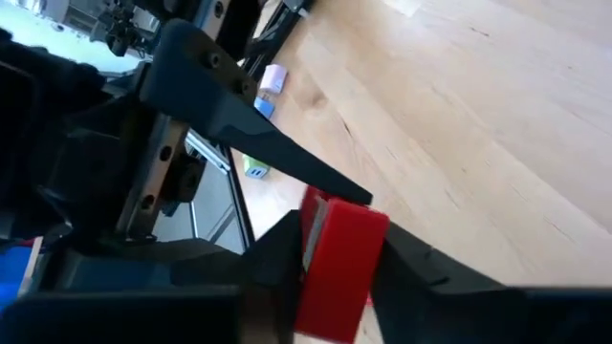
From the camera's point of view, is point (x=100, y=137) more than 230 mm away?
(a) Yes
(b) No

b

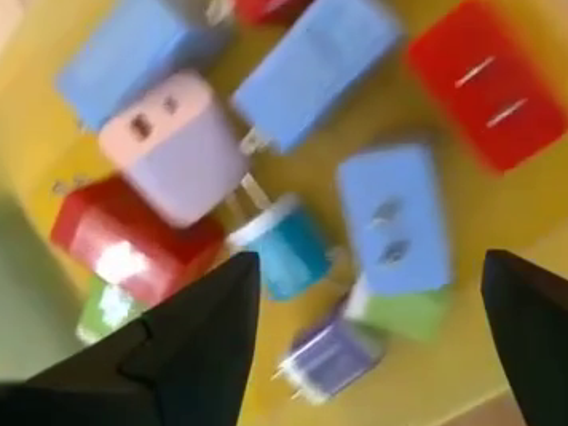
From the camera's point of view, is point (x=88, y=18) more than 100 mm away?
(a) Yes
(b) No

a

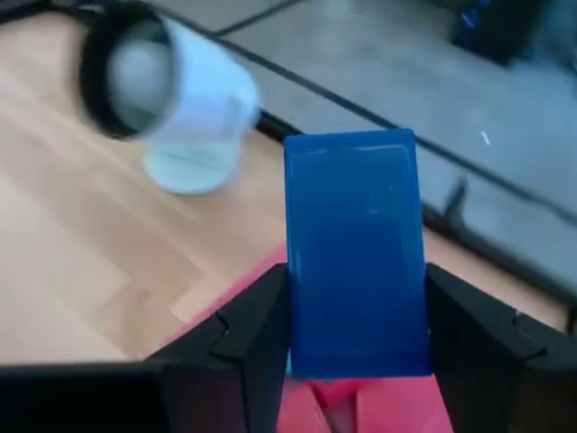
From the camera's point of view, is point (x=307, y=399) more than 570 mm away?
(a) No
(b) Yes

a

